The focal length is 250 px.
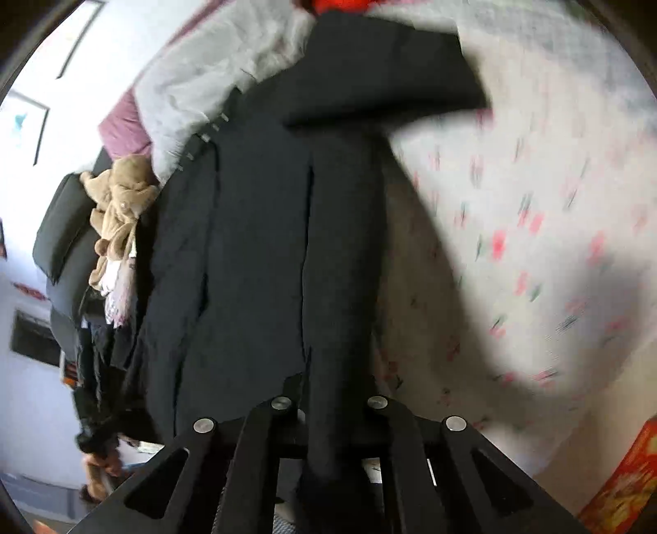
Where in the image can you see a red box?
(624, 485)

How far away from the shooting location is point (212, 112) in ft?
2.047

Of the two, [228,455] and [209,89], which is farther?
[209,89]

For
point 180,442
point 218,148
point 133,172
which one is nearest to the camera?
point 180,442

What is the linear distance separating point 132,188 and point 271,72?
641 mm

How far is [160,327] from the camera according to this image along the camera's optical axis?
0.367m

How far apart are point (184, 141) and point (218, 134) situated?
0.348m

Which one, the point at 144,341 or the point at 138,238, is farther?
the point at 138,238

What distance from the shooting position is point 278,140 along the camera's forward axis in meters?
0.319

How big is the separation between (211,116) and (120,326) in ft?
2.299

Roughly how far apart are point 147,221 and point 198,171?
221 mm

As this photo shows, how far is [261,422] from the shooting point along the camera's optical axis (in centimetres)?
7.2

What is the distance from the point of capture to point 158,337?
0.357m

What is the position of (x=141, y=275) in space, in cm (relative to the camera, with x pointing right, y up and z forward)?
(-44.9, 2.6, 49.2)

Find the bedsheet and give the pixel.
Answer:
(554, 206)

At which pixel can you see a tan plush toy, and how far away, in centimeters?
[119,210], 76.7 centimeters

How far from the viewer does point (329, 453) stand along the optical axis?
71 millimetres

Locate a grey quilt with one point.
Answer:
[214,74]

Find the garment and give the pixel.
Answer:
[255, 255]

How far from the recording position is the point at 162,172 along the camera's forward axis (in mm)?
765

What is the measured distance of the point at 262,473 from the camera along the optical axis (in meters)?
0.051

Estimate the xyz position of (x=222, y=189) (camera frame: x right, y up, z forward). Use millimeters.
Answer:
(-189, 174, 405)
